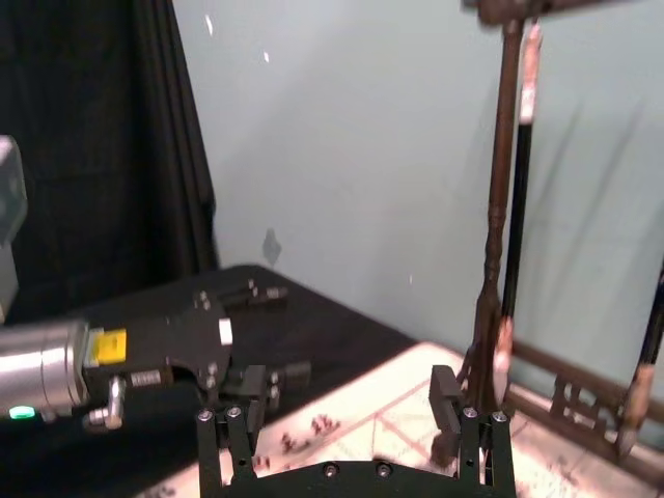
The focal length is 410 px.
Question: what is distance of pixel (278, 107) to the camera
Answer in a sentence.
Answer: In camera coordinates, pixel (278, 107) has a depth of 65 cm.

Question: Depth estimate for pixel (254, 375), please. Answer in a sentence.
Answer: Relative to the camera, pixel (254, 375) sits at a depth of 16 cm.

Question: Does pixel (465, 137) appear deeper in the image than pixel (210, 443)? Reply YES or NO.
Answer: YES

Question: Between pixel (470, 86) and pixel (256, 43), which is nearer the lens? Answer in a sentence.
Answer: When pixel (256, 43) and pixel (470, 86) are compared by distance to the camera, the closer is pixel (470, 86).

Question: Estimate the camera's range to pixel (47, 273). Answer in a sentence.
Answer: Pixel (47, 273) is at a depth of 78 cm.

